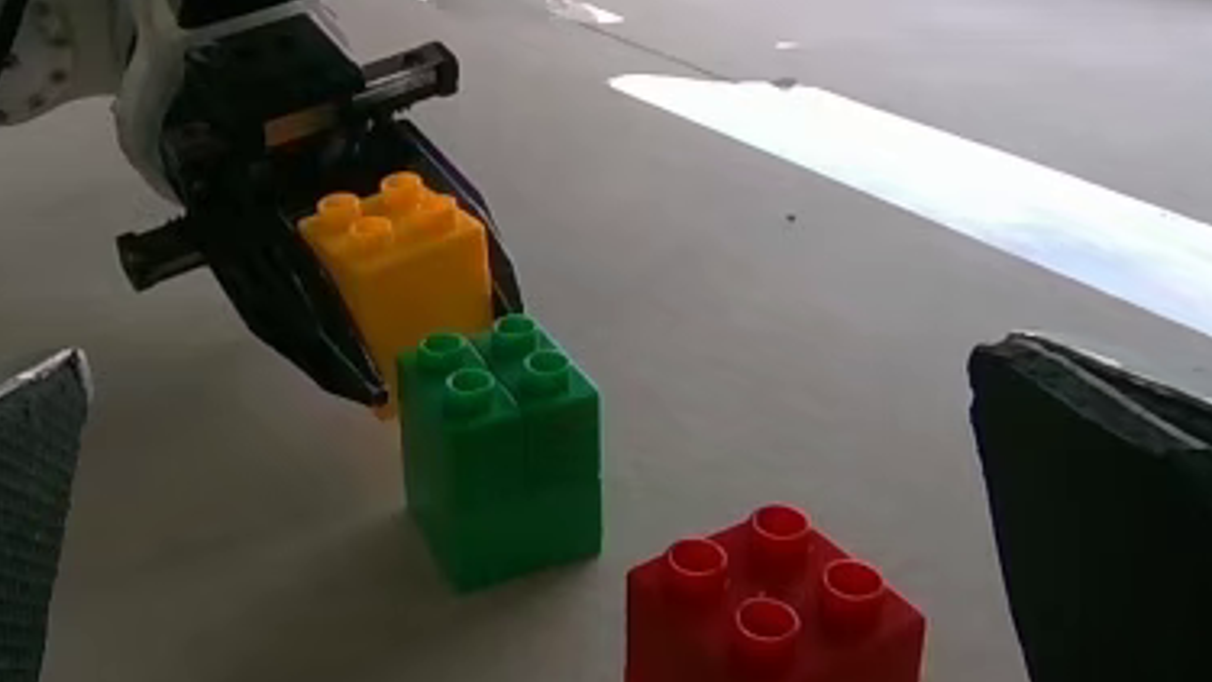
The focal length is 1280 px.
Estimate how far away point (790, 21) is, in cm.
57.2
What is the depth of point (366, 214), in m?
0.288
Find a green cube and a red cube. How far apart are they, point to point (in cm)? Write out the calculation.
Green cube: at (496, 405), depth ≈ 23.8 cm
Red cube: at (777, 654), depth ≈ 16.9 cm
Difference in the image plane ≈ 4.2 cm
Depth difference = 23.8 - 16.9 = 6.9 cm
Total distance = √(difference in the image plane² + depth difference²) = √(4.2² + 6.9²) = 8.1 cm
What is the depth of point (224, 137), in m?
0.300
